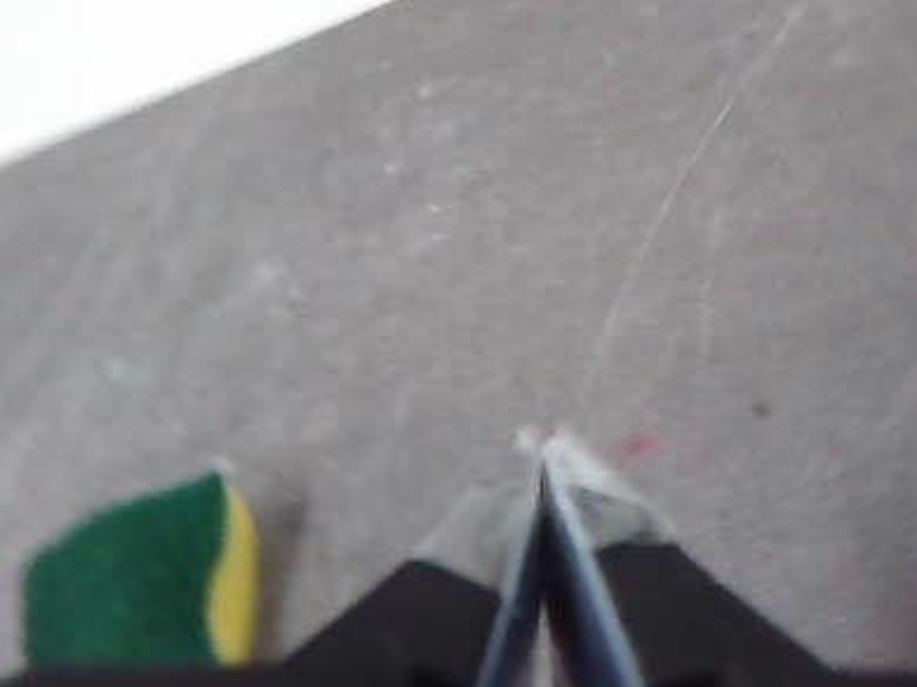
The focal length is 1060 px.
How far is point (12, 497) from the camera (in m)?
0.420
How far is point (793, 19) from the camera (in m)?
0.493
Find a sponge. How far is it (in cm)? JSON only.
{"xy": [146, 575], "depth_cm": 29.3}
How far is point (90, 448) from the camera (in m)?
0.426
